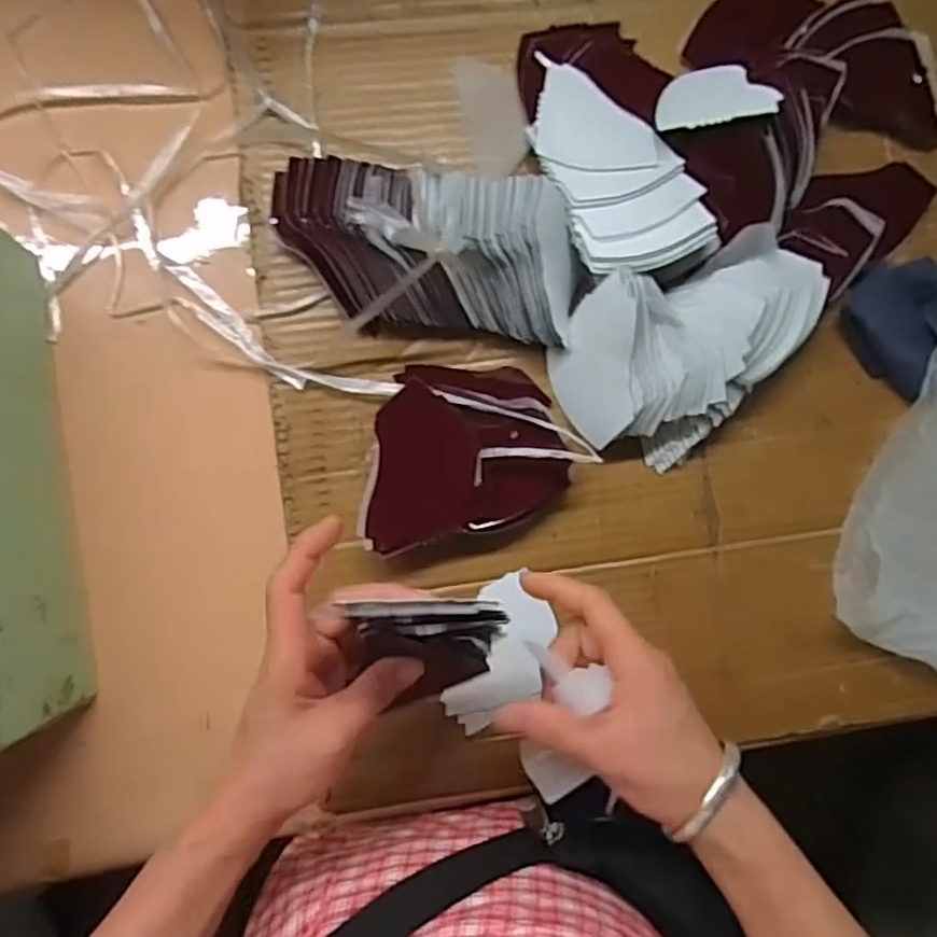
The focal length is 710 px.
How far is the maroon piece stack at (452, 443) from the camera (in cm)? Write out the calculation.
Endpoints: (377, 462), (571, 462)
Physical size ≈ 12.6 cm
Size in pixels = 571 − 377 = 194 px
Depth = focal length × physical size ÷ size in pixels = 710 × 12.6 ÷ 194 = 46.1 cm
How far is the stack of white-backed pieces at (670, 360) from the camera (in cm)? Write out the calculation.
Endpoints: (789, 251), (595, 447)
Physical size ≈ 18.3 cm
Size in pixels = √((789 − 595)² + (447 − 251)²) = 276 px
Depth = focal length × physical size ÷ size in pixels = 710 × 18.3 ÷ 276 = 47.1 cm
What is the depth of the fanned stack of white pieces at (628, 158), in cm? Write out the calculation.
Endpoints: (543, 55), (638, 271)
Physical size ≈ 15.6 cm
Size in pixels = √((638 − 543)² + (271 − 55)²) = 236 px
Depth = focal length × physical size ÷ size in pixels = 710 × 15.6 ÷ 236 = 46.9 cm
